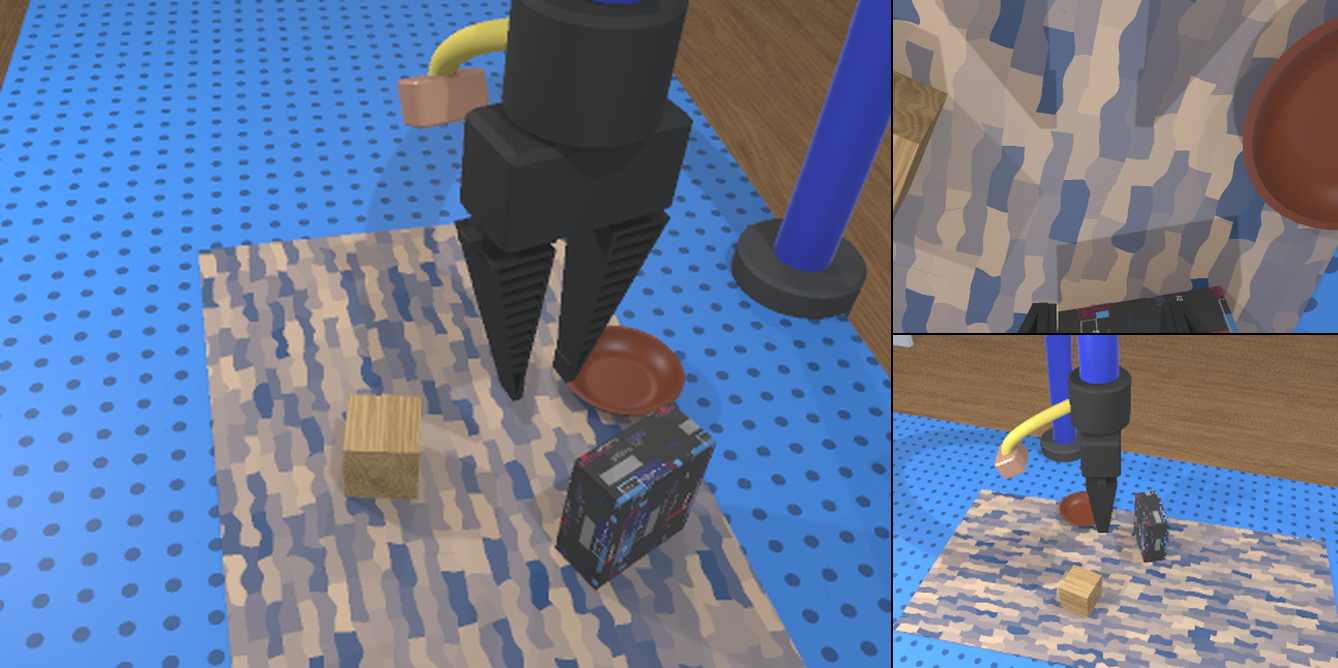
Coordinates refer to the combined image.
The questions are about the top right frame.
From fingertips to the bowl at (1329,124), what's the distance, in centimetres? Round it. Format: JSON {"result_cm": 10}
